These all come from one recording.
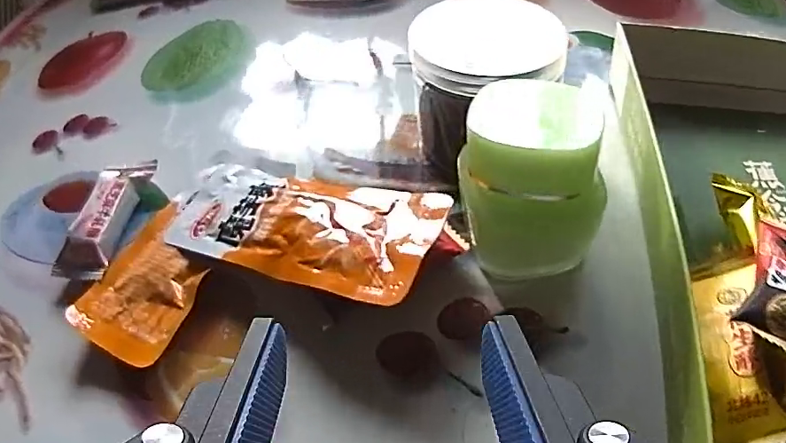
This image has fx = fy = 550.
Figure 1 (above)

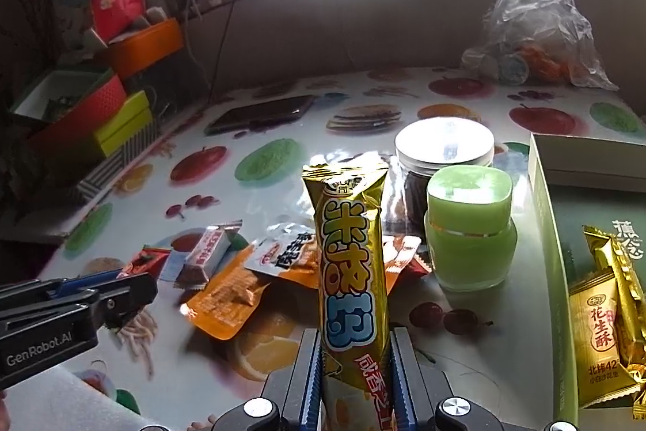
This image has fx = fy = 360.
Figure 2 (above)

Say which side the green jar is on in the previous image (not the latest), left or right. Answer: right
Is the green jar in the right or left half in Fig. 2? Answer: right
